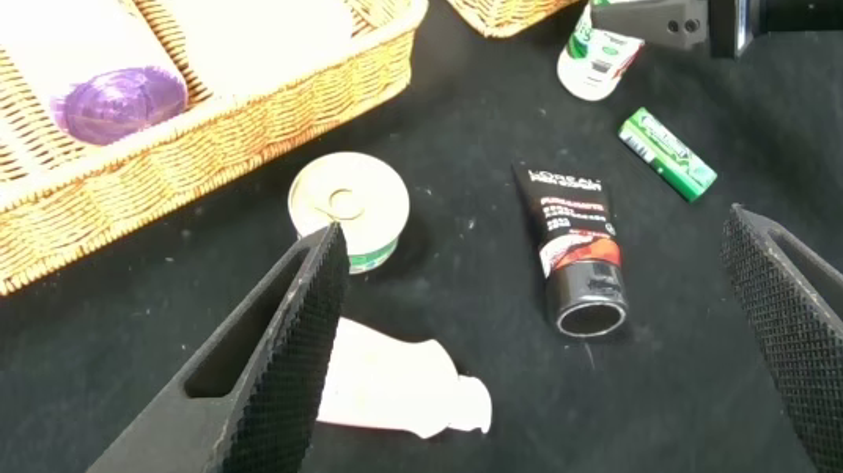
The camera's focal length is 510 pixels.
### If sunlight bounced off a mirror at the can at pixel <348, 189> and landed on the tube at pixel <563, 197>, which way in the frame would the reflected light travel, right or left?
right

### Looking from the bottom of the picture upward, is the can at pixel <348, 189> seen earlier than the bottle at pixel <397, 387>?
no

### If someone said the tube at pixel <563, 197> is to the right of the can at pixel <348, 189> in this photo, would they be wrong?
no

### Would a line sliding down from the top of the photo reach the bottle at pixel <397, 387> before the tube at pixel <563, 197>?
no

